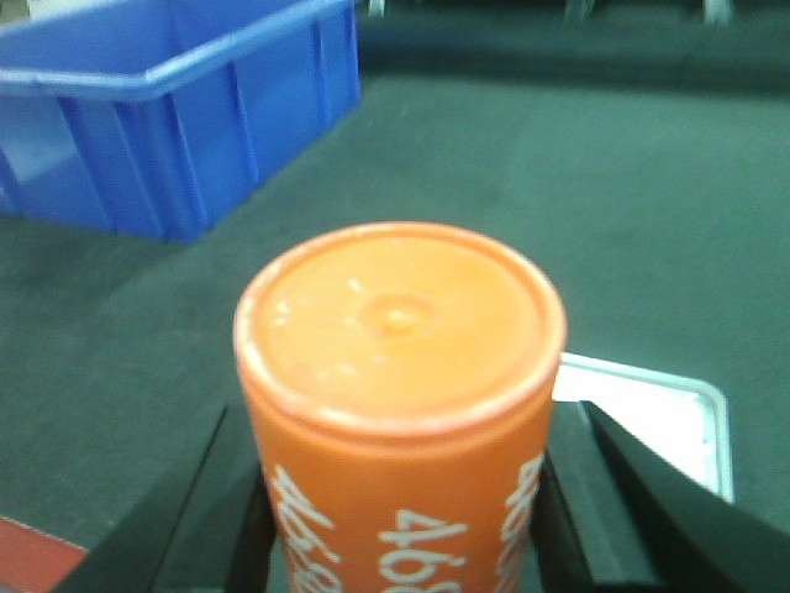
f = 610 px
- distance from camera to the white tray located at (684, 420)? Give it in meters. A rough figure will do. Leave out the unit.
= 0.40
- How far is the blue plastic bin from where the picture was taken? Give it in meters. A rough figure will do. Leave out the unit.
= 0.54
